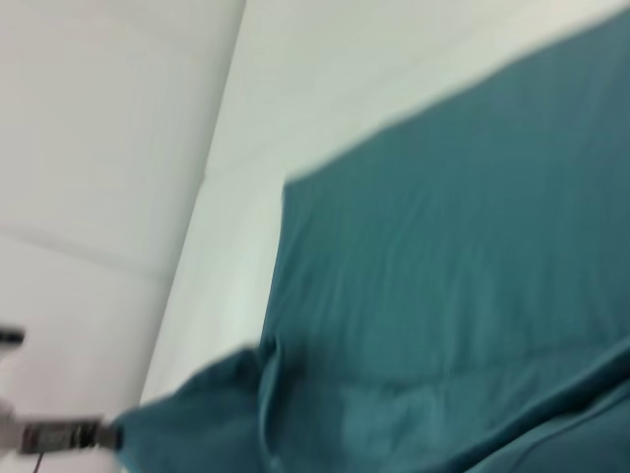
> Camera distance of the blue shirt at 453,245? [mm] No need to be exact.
roughly 453 mm
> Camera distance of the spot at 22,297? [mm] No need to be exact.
roughly 880 mm
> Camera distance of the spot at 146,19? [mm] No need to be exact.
roughly 1036 mm
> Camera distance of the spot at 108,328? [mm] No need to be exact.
roughly 934 mm
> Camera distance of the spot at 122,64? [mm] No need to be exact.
roughly 1009 mm
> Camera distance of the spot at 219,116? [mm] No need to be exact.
roughly 1035 mm
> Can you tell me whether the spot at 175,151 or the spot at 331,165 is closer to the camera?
the spot at 331,165
